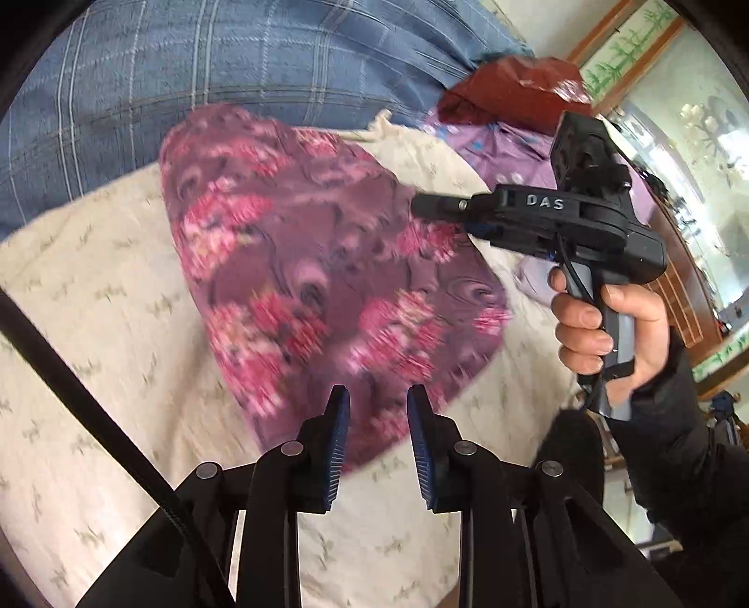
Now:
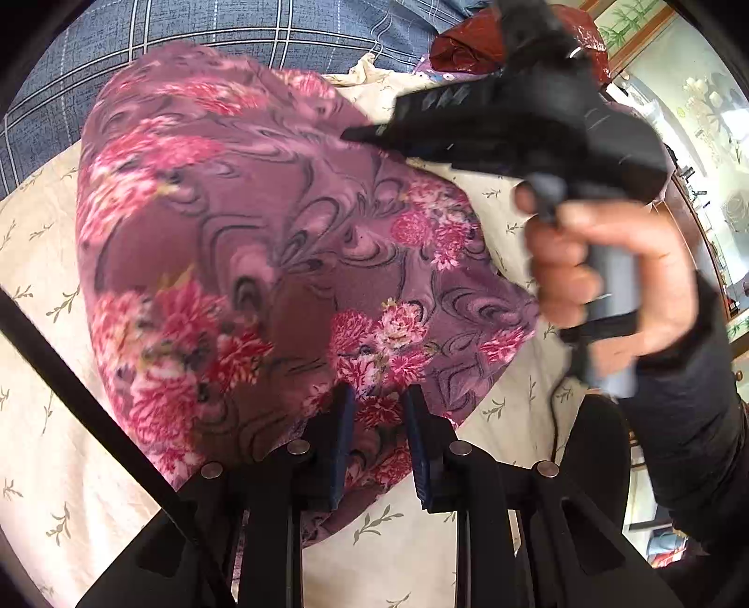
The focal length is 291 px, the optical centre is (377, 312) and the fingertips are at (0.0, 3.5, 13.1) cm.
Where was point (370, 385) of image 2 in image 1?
[403, 346]
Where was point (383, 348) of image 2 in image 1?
[406, 321]
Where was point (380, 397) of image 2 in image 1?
[411, 354]
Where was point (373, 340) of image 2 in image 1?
[397, 316]
